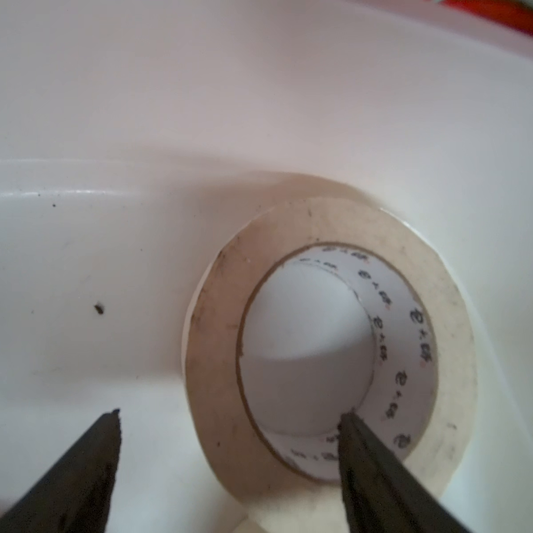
**Exercise: find the lateral displacement from the fingertips to the tape roll at (275, 469). In cm, please.**
1.7 centimetres right

